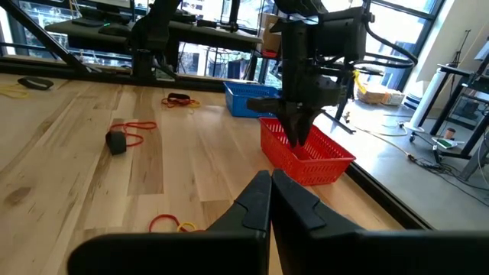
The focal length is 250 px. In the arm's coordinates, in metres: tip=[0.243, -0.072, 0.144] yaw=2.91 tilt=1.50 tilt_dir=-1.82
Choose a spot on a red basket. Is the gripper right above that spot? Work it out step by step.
Red basket: at (315, 163)
Spot straight below the gripper: below the picture
Gap right in the picture ~ 0.108 m
Gap up in the picture ~ 0.220 m
Picture right, in the arm's axes = (cos(yaw), sin(yaw)) = (cos(2.91), sin(2.91)) = (-0.973, 0.230)
Picture up, in the arm's axes = (-sin(yaw), cos(yaw)) = (-0.230, -0.973)
Move = gap right * picture right + gap up * picture up = 0.108 * (-0.973, 0.230) + 0.220 * (-0.230, -0.973) = (-0.156, -0.189) m
Goal = tip + move = (0.243, -0.072) + (-0.156, -0.189) = (0.087, -0.261) m
Length of the move = sqrt((-0.156)**2 + (-0.189)**2) = 0.245 m
Lined up (within 0.02 m)? 0.245 >= 0.02, so no
